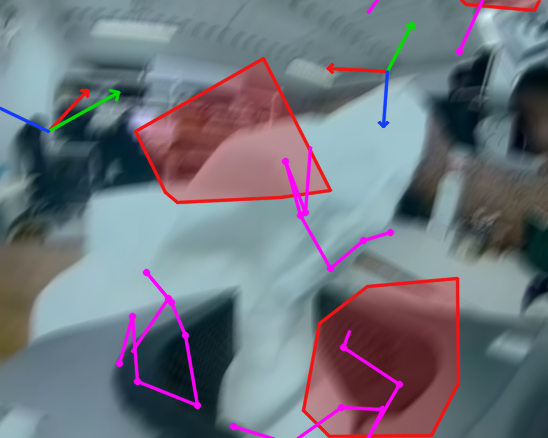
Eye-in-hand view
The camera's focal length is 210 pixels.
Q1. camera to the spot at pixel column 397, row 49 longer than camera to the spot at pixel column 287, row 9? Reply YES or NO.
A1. YES

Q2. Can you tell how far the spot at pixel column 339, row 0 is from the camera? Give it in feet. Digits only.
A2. 5.3

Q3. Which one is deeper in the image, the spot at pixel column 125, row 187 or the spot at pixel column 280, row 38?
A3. spot at pixel column 280, row 38

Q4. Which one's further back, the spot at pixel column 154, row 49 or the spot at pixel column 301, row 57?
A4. spot at pixel column 301, row 57

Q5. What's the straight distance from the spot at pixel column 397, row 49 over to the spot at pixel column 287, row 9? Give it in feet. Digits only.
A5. 6.6

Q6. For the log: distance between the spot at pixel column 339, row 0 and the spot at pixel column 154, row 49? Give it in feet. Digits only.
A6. 10.3

